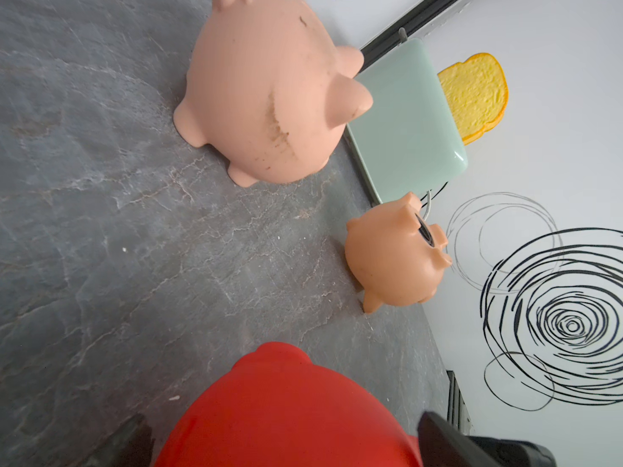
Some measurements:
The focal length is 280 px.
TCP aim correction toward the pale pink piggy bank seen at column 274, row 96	Left 0 in; up 4 in.
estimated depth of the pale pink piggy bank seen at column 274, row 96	6 in.
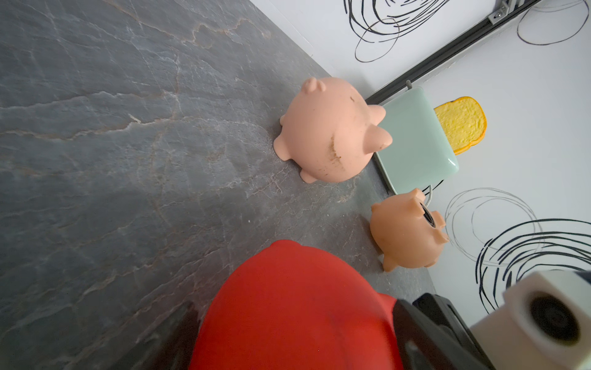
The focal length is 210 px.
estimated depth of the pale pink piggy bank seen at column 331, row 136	8 in.
